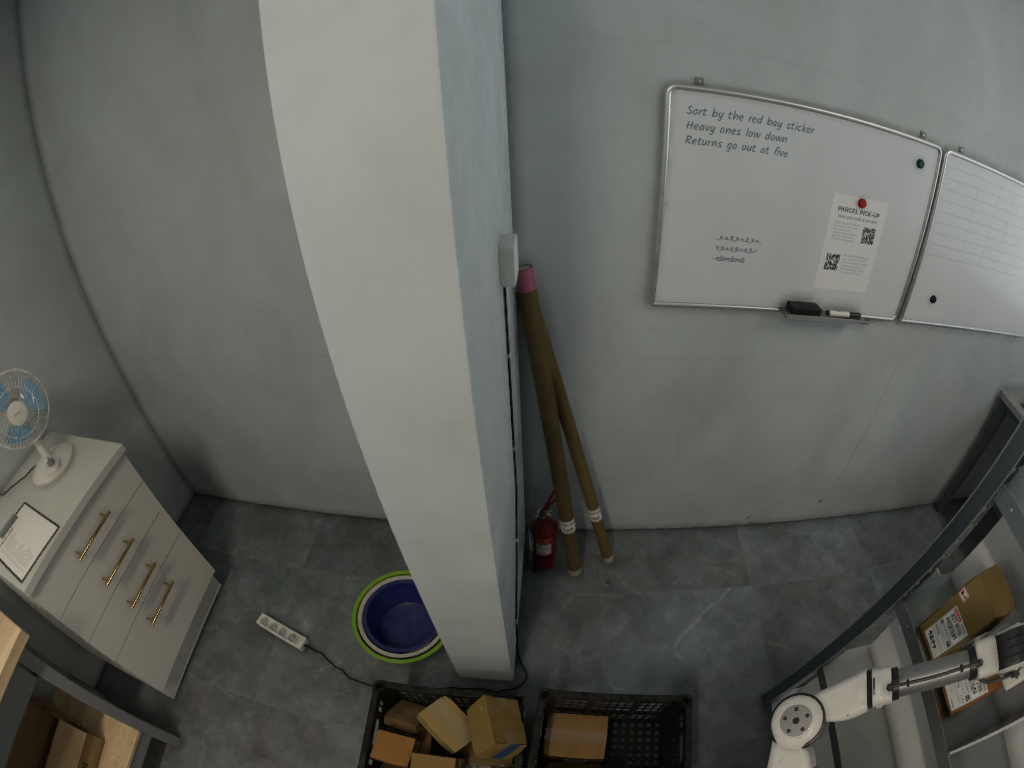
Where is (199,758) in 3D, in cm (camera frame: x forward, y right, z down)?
(104.1, -116.4, 139.5)

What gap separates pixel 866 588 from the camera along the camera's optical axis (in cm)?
148.9

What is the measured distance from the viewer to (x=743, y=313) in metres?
1.253

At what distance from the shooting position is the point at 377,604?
5.196 feet

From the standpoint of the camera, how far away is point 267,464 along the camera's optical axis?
6.128 ft

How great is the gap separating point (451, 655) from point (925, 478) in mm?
2323

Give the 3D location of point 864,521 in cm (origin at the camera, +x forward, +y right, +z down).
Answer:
(176.7, 174.6, 68.1)

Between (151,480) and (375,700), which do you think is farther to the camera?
(151,480)

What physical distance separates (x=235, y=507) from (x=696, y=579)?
2223 millimetres

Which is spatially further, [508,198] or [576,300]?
[576,300]

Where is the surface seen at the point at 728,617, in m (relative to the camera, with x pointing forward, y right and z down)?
(1.525, 0.849, 0.915)

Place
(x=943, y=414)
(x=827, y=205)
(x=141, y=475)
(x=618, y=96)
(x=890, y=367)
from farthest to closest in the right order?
1. (x=141, y=475)
2. (x=943, y=414)
3. (x=890, y=367)
4. (x=827, y=205)
5. (x=618, y=96)

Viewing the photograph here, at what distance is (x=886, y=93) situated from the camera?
78.2 cm

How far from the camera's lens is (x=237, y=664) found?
1.393 m

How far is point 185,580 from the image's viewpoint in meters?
1.392

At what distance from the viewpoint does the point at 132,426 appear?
1684 mm

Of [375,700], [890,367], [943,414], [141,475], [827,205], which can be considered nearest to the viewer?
[827,205]

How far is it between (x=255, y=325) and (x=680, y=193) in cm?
138.2

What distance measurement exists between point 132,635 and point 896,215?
2.802 meters

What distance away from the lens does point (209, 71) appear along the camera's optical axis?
0.895m

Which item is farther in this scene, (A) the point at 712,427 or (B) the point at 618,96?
(A) the point at 712,427

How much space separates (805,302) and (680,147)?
0.596m

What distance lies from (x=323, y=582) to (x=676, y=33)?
223.7 cm
